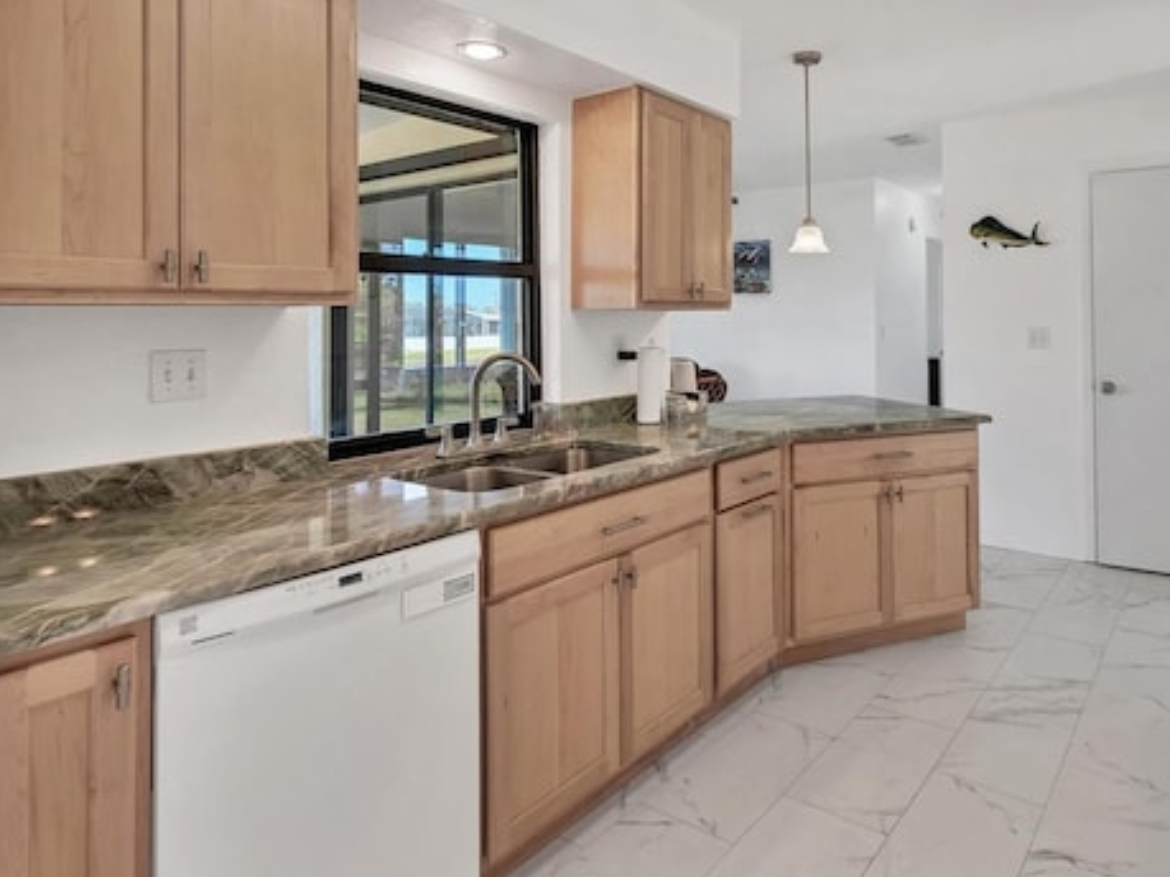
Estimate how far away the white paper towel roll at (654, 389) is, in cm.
311.3
